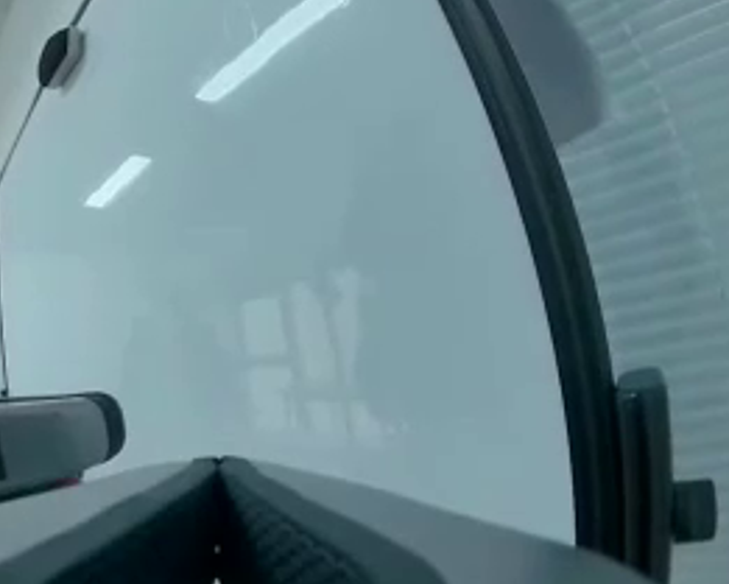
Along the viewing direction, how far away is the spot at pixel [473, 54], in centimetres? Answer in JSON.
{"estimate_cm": 21.4}
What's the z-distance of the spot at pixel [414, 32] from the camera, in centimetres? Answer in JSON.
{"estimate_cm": 23.9}
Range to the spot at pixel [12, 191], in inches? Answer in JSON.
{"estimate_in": 30.0}
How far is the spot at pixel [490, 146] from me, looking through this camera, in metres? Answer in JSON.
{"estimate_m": 0.229}
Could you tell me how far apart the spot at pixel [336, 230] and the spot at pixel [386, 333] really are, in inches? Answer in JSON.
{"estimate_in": 3.0}
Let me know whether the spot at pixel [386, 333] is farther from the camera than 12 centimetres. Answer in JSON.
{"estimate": true}
